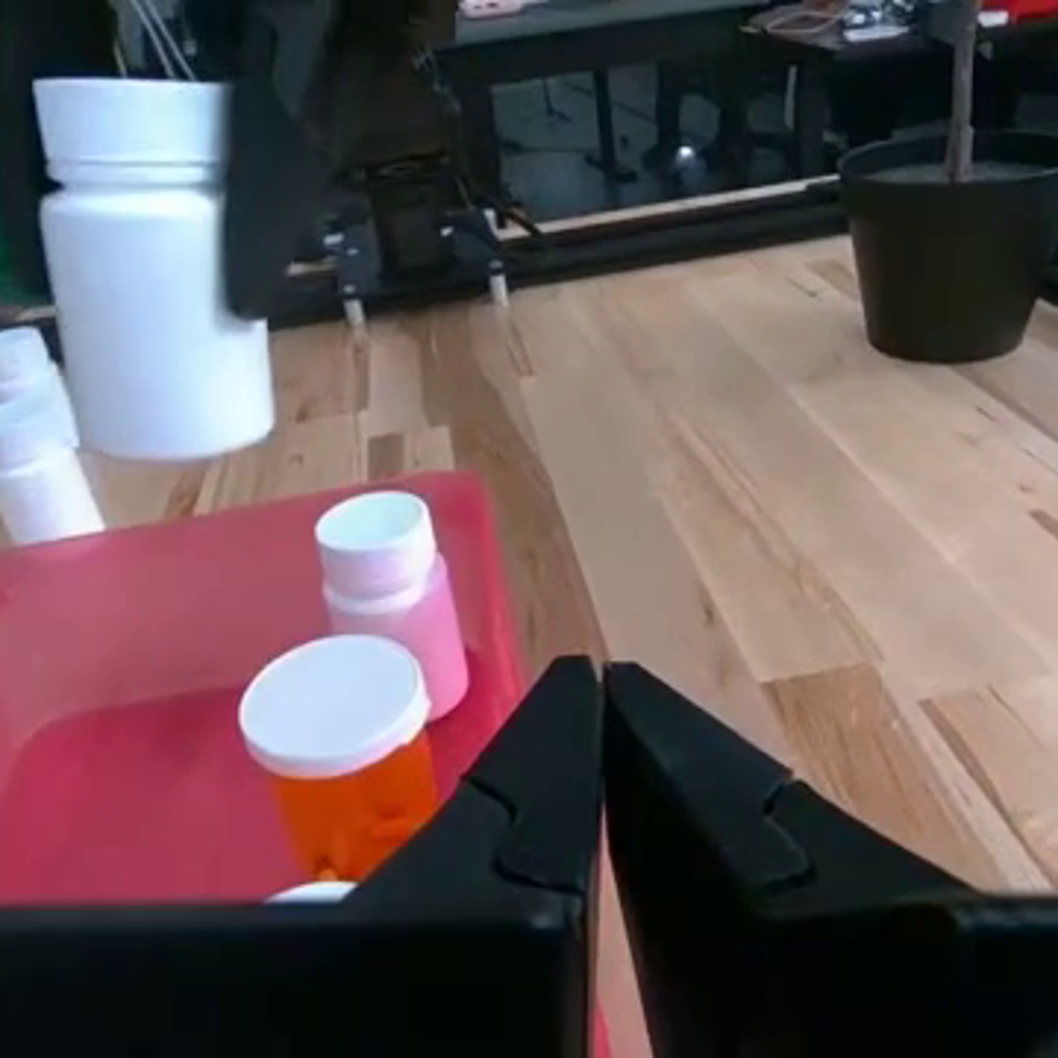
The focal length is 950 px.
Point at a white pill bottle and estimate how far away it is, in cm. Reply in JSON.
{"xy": [166, 357], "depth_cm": 18.2}
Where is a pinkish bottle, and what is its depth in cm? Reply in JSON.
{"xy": [380, 562], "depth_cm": 29.1}
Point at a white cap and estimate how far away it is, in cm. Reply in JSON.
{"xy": [336, 706], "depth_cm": 23.1}
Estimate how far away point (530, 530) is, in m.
0.424
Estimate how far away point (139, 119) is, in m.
0.166
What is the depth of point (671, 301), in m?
0.670
